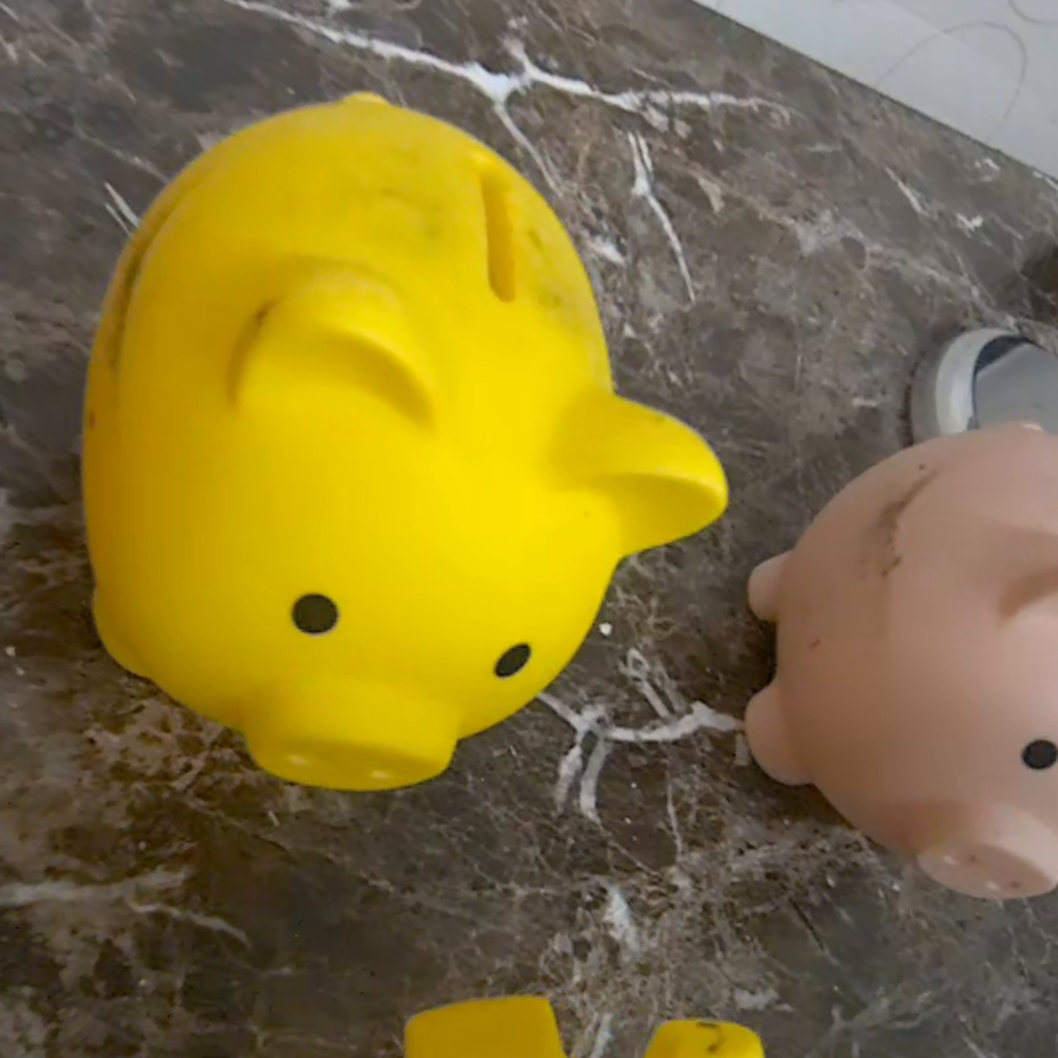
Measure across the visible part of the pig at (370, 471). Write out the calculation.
Actual size ~ 10.0 cm
Endpoints: (134, 232), (563, 666)
Apparent size = sqrt((563 - 134)**2 + (666 - 232)**2) = 610 px
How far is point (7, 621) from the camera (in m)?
0.22
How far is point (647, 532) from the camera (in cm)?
18.5
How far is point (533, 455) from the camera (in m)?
0.17
